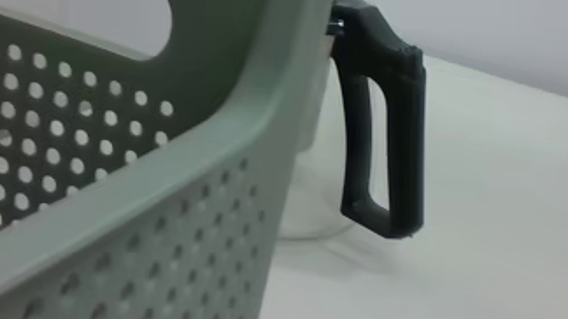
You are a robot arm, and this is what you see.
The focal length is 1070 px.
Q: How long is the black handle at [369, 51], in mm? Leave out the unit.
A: 108
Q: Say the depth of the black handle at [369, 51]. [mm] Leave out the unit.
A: 481
